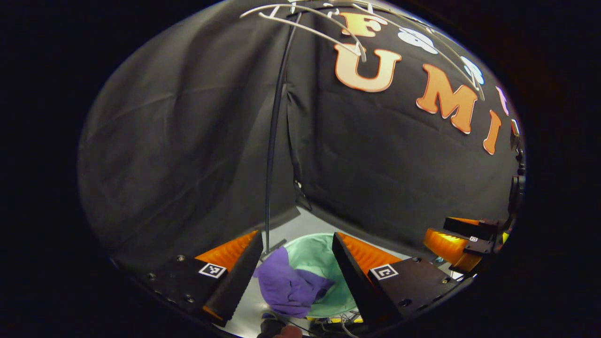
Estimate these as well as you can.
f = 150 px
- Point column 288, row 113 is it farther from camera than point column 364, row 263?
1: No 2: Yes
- 2
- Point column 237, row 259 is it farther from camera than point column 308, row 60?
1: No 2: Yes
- 1
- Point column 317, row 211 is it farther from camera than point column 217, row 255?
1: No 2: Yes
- 2
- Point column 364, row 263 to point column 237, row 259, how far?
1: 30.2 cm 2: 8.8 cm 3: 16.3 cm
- 2
